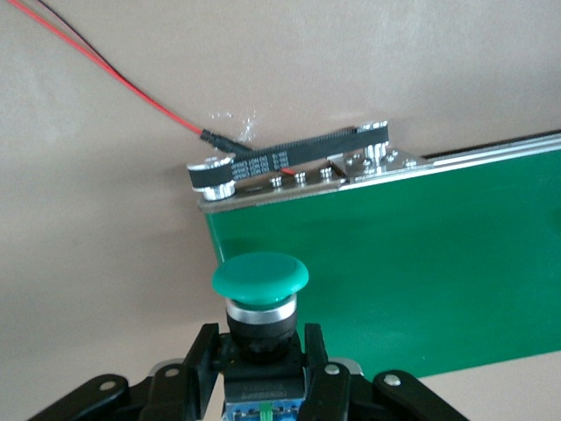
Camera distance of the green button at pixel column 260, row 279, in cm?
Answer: Approx. 13.0 cm
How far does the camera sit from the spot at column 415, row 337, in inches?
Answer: Approx. 8.9 in
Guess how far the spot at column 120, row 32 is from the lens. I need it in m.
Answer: Approx. 0.214 m
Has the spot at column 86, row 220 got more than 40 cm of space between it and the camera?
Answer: No
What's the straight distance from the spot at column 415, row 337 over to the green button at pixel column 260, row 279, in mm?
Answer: Approx. 148 mm
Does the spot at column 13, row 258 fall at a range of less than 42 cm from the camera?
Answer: Yes
